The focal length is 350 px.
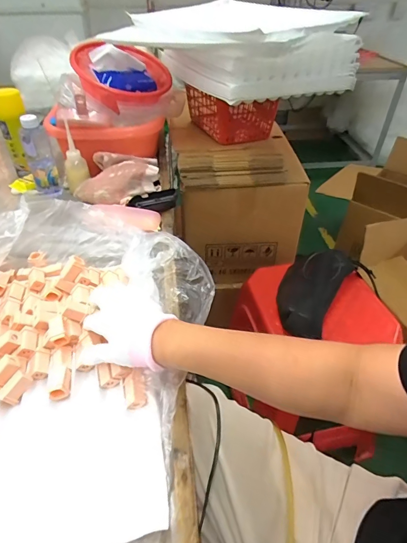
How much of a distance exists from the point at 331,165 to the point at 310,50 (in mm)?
1613

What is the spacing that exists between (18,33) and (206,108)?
1232mm

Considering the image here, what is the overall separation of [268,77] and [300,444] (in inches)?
24.77

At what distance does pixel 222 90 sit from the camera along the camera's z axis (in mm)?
646

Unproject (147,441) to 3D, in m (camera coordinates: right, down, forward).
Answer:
(-0.062, 0.189, 0.396)

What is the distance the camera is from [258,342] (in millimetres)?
393

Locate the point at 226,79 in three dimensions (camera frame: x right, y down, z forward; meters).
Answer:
(0.043, -0.351, 0.621)

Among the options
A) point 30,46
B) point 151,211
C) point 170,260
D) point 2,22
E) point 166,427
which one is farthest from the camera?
point 2,22

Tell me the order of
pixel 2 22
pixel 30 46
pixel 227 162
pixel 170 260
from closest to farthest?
1. pixel 170 260
2. pixel 227 162
3. pixel 30 46
4. pixel 2 22

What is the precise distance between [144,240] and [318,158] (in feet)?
5.821

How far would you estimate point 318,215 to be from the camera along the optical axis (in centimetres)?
192.3

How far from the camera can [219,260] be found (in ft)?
3.275

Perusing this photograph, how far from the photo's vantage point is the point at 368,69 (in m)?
1.670

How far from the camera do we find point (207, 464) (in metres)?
0.482

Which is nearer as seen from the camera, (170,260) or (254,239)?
(170,260)

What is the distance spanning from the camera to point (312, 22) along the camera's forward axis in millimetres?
731

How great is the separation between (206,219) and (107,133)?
31.7cm

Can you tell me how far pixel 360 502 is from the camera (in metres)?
0.428

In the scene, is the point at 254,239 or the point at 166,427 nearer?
the point at 166,427

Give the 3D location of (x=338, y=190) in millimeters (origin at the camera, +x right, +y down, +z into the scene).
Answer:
(553, -333, 1415)

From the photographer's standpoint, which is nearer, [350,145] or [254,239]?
[254,239]

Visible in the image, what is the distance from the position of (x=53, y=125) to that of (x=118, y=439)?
0.679 meters

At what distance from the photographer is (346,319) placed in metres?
0.778
